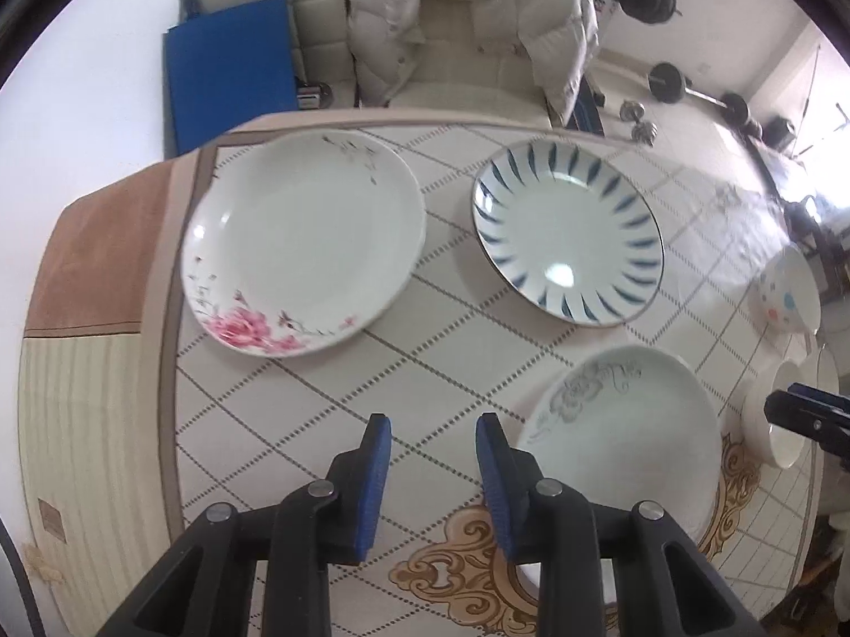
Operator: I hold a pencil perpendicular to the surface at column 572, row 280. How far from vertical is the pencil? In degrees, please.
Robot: 1
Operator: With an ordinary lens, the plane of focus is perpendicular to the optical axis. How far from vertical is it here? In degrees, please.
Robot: 74
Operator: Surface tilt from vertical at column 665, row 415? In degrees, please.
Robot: 73
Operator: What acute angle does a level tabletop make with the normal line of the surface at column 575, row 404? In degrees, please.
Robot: 59
